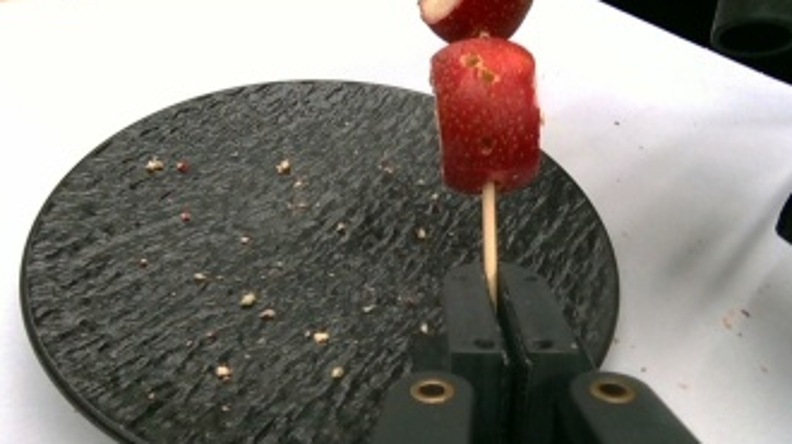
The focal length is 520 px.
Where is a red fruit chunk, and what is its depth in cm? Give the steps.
Position in the image: (462, 15)
Endpoints: (421, 16), (524, 16)
Span in pixels = 524 - 421 = 103 px
True span ≈ 2.2 cm
Depth = focal length × true span / span in pixels = 520 × 2.2 / 103 = 11.1 cm
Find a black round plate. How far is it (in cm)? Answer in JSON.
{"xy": [294, 212], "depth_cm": 21.4}
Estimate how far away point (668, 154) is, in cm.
31.0
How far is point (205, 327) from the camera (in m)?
0.167
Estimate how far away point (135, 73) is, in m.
0.284
